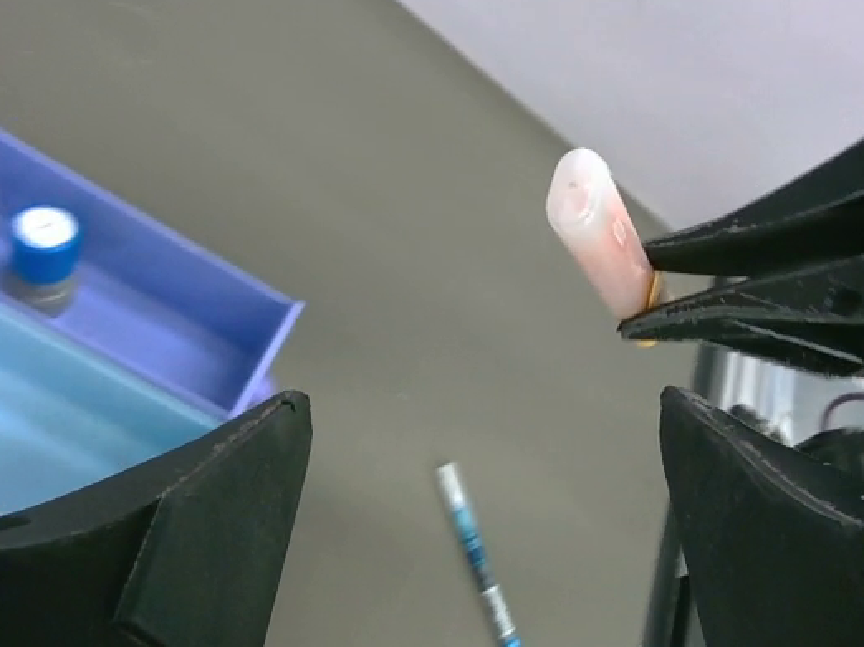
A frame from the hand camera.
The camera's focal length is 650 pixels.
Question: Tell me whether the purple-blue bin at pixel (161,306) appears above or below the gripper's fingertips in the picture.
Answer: above

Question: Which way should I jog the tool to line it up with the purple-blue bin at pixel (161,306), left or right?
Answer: left

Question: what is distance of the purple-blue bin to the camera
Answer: about 37.4 cm

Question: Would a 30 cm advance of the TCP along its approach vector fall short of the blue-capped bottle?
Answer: no

